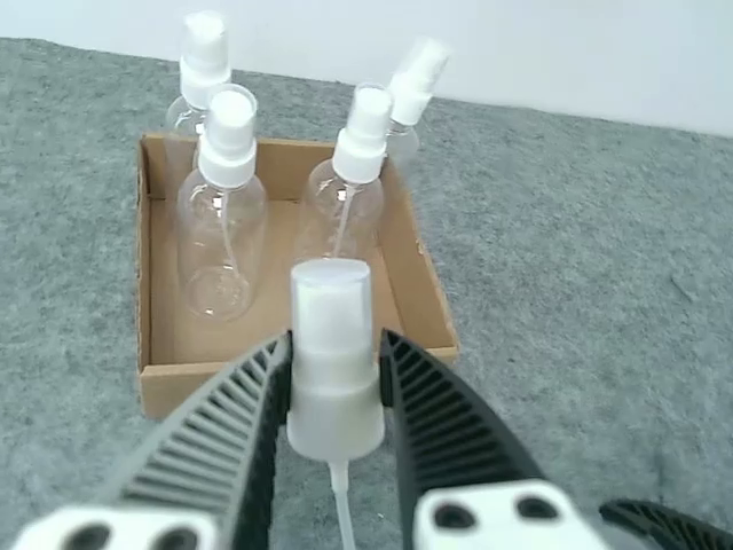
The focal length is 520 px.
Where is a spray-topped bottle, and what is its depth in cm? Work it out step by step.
Position in the image: (410, 86)
Opposite edges: (390, 157), (429, 39)
Size in pixels = √((429 - 390)² + (157 - 39)²) = 124 px
True size ≈ 6.7 cm
Depth = focal length · true size / size in pixels = 520 · 6.7 / 124 = 28.1 cm
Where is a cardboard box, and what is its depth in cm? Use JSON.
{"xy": [181, 348], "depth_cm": 29.1}
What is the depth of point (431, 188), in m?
0.431
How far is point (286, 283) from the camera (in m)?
0.335
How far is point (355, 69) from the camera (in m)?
0.470
